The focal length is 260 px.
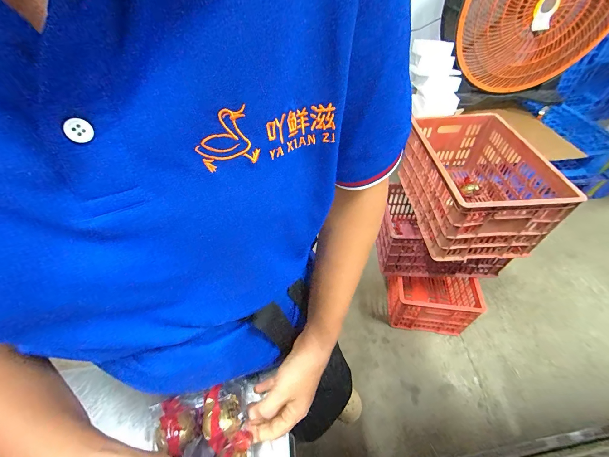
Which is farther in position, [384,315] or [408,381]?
[384,315]

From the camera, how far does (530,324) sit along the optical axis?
107.5 cm

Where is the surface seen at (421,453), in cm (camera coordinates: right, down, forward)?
(36.7, 70.6, 83.2)

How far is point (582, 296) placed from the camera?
115.7 cm

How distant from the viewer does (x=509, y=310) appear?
3.756 ft

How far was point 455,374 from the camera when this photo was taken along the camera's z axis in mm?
1004

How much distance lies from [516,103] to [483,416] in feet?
5.50

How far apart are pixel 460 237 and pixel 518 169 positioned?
0.983 ft

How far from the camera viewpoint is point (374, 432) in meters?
0.91

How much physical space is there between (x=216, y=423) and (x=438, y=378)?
1001mm

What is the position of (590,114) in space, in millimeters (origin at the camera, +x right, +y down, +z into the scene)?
(1805, -717, 1671)

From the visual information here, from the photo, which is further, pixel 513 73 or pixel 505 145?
pixel 513 73

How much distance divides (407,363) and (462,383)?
19.4cm

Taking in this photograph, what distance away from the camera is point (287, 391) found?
0.993 ft

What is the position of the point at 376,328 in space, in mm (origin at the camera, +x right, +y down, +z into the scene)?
(307, 425, 1125)

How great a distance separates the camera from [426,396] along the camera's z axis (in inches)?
38.06

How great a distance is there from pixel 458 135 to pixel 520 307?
0.80 meters

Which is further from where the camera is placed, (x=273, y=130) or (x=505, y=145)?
(x=505, y=145)

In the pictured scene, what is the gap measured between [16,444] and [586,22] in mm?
2247

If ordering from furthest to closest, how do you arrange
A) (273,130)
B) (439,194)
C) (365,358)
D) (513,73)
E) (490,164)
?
(513,73)
(365,358)
(490,164)
(439,194)
(273,130)

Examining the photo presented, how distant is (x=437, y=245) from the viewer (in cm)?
80.4

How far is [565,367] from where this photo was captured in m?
1.02

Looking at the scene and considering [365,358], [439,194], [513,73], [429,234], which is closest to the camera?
[439,194]
